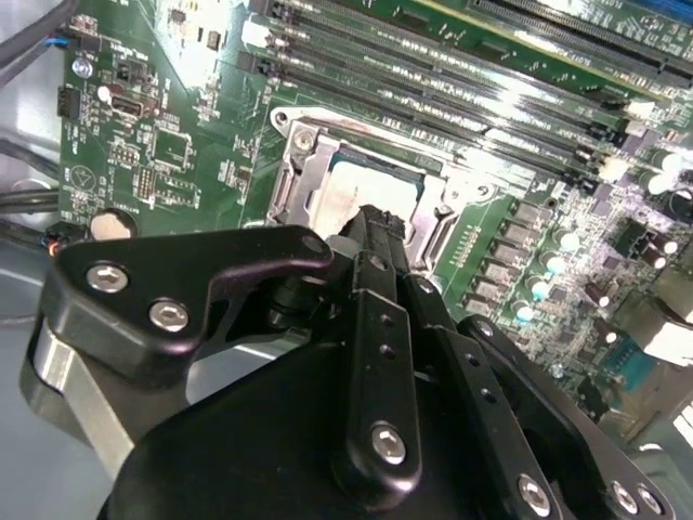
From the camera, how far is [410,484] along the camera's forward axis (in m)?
0.06

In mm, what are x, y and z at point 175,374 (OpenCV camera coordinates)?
(-27, 19, 69)

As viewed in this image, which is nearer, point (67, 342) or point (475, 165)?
point (67, 342)

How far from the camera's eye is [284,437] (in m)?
0.06

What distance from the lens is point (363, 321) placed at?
87 millimetres

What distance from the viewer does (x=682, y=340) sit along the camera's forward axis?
0.18 meters

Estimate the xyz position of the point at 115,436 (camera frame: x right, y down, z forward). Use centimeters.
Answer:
(-3.3, 2.6, 6.2)

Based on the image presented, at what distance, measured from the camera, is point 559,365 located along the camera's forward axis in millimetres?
230

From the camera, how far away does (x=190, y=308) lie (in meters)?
0.07

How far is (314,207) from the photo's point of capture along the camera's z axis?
0.638 feet

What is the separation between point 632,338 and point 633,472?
0.447 feet

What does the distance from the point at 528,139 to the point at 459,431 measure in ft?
0.47

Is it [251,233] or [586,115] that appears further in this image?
[586,115]

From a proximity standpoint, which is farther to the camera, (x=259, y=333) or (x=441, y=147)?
(x=441, y=147)

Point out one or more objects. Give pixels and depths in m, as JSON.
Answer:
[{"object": "chip", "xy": [362, 184], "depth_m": 0.188}]

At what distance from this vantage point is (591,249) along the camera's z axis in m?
0.20

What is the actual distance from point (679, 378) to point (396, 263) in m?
0.16

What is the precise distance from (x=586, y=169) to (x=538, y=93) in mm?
37
